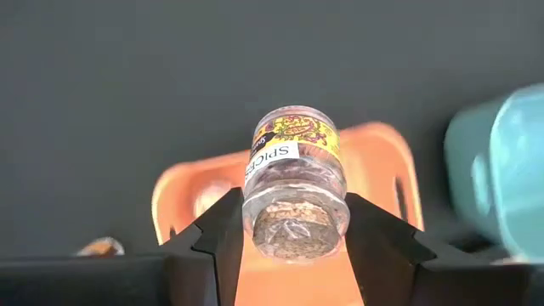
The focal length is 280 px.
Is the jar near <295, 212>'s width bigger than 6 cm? no
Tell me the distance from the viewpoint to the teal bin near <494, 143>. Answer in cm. about 21.8 cm
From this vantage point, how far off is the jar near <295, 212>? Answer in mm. about 79 mm
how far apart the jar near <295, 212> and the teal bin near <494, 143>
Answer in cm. about 22.2 cm
